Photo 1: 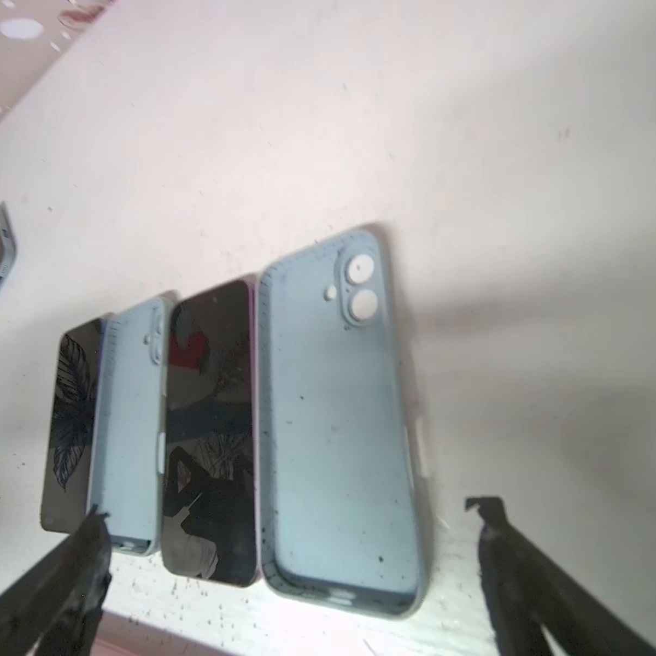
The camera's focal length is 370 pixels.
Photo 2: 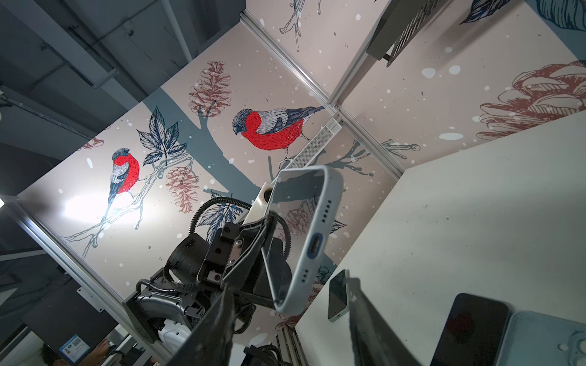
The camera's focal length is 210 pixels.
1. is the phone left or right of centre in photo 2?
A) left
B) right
B)
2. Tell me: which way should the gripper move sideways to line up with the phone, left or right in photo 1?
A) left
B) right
A)
